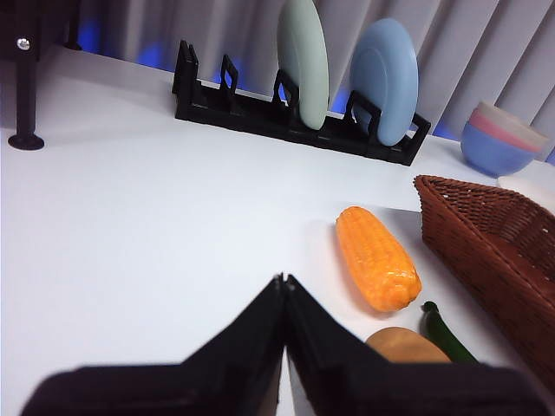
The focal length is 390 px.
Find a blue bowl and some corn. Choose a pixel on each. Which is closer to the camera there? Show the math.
Blue bowl: at (492, 156), depth: about 76.8 cm
Corn: at (382, 270), depth: about 29.9 cm
Depths: 29.9 < 76.8
Answer: corn
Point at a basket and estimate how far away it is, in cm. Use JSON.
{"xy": [507, 266], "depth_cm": 32.3}
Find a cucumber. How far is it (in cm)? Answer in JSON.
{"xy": [434, 328], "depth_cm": 30.9}
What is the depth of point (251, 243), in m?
0.34
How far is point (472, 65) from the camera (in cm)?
90.3
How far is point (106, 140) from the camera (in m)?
0.42
